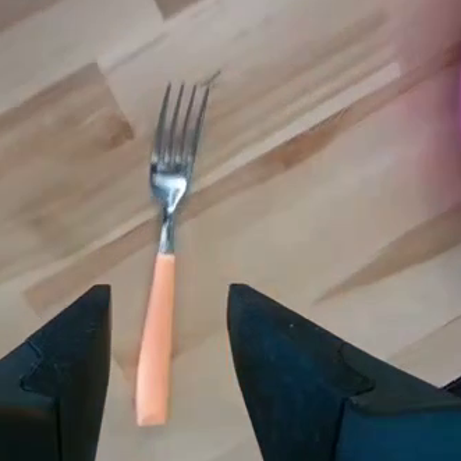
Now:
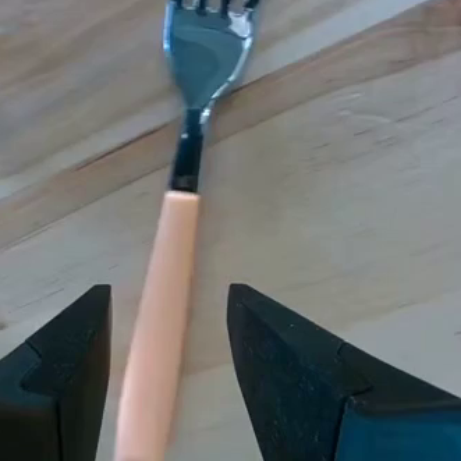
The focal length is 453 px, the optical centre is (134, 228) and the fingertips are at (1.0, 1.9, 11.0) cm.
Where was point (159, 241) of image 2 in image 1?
[156, 282]
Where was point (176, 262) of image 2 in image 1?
[166, 293]
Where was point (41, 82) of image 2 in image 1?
[81, 205]
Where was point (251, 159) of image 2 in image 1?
[198, 232]
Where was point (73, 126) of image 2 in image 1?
[100, 226]
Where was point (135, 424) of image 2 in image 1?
[153, 391]
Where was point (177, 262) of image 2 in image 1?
[166, 293]
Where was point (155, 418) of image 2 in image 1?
[164, 385]
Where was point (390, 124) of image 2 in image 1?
[264, 205]
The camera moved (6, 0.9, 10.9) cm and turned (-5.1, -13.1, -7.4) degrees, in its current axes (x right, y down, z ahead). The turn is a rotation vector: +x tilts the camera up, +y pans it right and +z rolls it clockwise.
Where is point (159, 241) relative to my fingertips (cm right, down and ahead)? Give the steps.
In image 1: (156, 282)
Lens distortion: small
Corrected for the turn = (156, 282) rotated by (5.1, 13.1, 7.4) degrees = (257, 252)
Disparity in x = 257 - 159 = 98 px
Pixels from centre = 257 - 134 = 123 px
Depth = (focal length * move right - pixels from centre * move ahead) / disparity = (453 * 6 - 123 * 10.9) / 98 = (2718 - 1340.7) / 98 = 1377.3 / 98 = 14.1 cm
Right of the camera = (x - centre x) * depth / focal length = (159 - 134) * 14.1 / 453 = 0.8 cm
Down from the camera = (y - centre y) * depth / focal length = (241 - 228) * 14.1 / 453 = 0.4 cm
Offset = (right, down, depth) - fingertips = (0.8, 0.4, 14.1) - (1.0, 1.9, 11.0) = (-0.2, -1.5, 3.1) cm
Between the fingers? no
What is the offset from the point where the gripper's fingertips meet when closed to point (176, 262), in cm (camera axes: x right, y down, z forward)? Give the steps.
In image 1: (166, 293)
Lens distortion: small
Corrected for the turn = (166, 293) rotated by (5.1, 13.1, 7.4) degrees = (266, 265)
Disparity in x = 266 - 176 = 90 px
Pixels from centre = 266 - 134 = 132 px
Depth = (focal length * move right - pixels from centre * move ahead) / disparity = (453 * 6 - 132 * 10.9) / 90 = (2718 - 1438.8) / 90 = 1279.2 / 90 = 14.2 cm
Right of the camera = (x - centre x) * depth / focal length = (176 - 134) * 14.2 / 453 = 1.3 cm
Down from the camera = (y - centre y) * depth / focal length = (262 - 228) * 14.2 / 453 = 1.1 cm
Offset = (right, down, depth) - fingertips = (1.3, 1.1, 14.2) - (1.0, 1.9, 11.0) = (0.3, -0.8, 3.2) cm
Between the fingers? no
